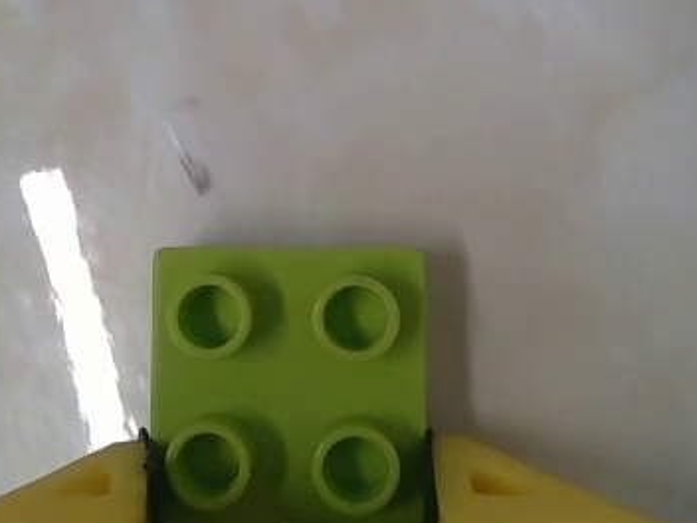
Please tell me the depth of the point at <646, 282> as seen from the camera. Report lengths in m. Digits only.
0.097
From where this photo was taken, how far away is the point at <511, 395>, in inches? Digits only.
3.9
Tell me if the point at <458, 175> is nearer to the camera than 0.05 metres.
No
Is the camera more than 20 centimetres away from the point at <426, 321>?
No
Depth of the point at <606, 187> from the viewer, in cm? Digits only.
9.8
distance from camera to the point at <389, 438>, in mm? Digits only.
89
